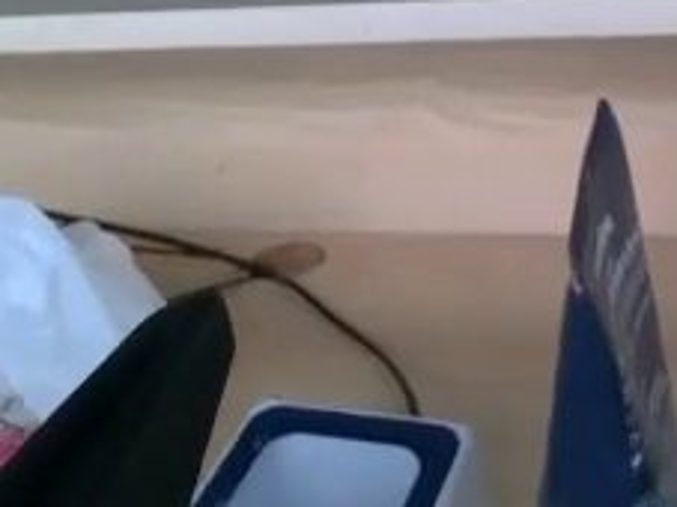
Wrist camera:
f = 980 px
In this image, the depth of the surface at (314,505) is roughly 33.0 centimeters.
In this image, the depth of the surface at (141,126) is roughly 66.5 centimeters.
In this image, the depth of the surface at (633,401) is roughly 20.9 centimeters.
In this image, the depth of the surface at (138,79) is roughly 64.7 centimeters.
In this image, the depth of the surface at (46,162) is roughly 70.8 centimeters.
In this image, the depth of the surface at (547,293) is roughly 54.0 centimeters.
